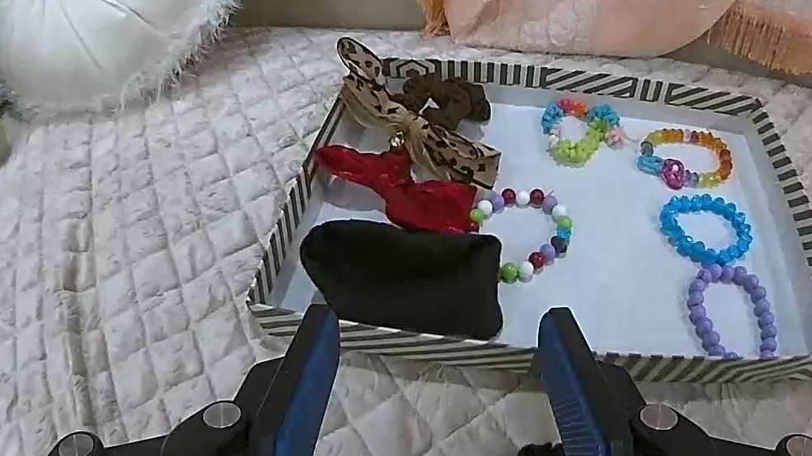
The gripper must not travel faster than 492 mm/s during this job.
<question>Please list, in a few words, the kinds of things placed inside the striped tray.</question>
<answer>Beaded bracelets, bows, a brown scrunchie, a black cloth item</answer>
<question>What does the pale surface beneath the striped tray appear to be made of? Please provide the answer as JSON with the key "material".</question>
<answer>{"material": "quilted fabric"}</answer>
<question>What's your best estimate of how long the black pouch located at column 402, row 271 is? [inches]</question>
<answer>4.0</answer>
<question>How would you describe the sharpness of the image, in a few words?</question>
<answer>Slightly soft, but objects remain recognizable</answer>
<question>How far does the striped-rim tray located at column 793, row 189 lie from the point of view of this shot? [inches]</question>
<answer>11.5</answer>
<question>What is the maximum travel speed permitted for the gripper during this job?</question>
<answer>492 mm/s</answer>
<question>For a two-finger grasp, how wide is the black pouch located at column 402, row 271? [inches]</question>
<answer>2.2</answer>
